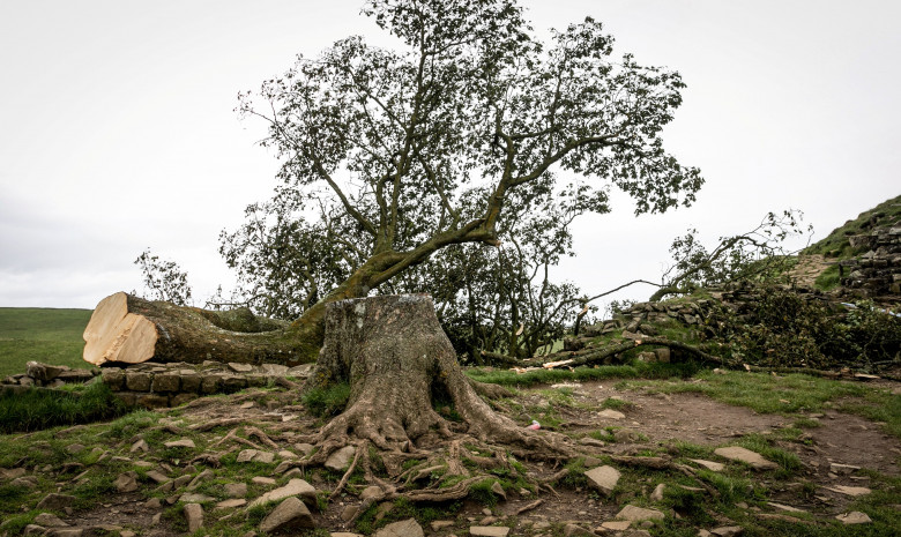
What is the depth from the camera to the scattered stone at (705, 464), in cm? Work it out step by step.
Edges: (689, 460), (725, 467)
Real size across the view ~ 39.2 cm
Apparent size = sqrt((725 - 689)**2 + (467 - 460)**2) = 37 px
Focal length ~ 500 px
Depth = focal length * real size / apparent size = 500 * 39.2 / 37 = 529.7 cm
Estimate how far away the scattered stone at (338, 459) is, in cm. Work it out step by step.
Edges: (324, 466), (356, 447)
Real size across the view ~ 36.9 cm
Apparent size = sqrt((356 - 324)**2 + (466 - 447)**2) = 37 px
Depth = focal length * real size / apparent size = 500 * 36.9 / 37 = 498.6 cm
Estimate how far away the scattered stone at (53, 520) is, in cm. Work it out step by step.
Edges: (34, 517), (69, 525)
Real size across the view ~ 28.0 cm
Apparent size = sqrt((69 - 34)**2 + (525 - 517)**2) = 36 px
Depth = focal length * real size / apparent size = 500 * 28.0 / 36 = 388.9 cm
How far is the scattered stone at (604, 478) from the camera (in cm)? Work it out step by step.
Edges: (585, 471), (614, 489)
Real size across the view ~ 32.9 cm
Apparent size = sqrt((614 - 585)**2 + (489 - 471)**2) = 34 px
Depth = focal length * real size / apparent size = 500 * 32.9 / 34 = 483.8 cm
